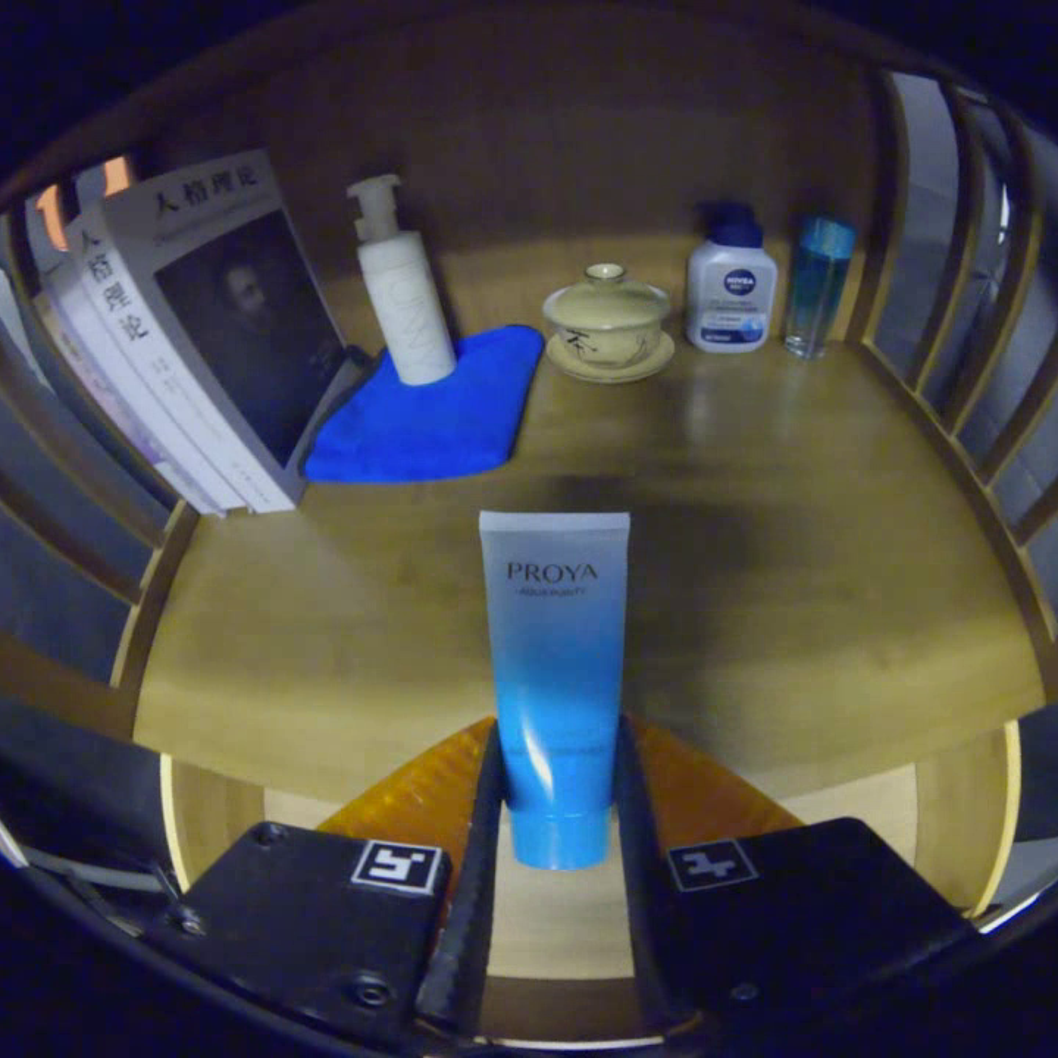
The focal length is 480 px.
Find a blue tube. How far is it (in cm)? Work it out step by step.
Location: (554, 676)
Opposite edges: (493, 691), (620, 693)
Size in pixels = √((620 - 493)² + (693 - 691)²) = 127 px
True size ≈ 3.5 cm
Depth = focal length × true size / size in pixels = 480 × 3.5 / 127 = 13.2 cm
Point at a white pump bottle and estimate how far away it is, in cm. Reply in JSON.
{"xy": [401, 287], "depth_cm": 24.5}
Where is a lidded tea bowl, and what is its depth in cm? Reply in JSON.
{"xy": [607, 324], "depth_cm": 25.8}
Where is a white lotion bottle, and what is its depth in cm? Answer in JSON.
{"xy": [731, 287], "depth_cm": 25.4}
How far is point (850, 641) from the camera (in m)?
0.186
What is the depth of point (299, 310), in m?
0.265
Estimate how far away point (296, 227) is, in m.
0.222
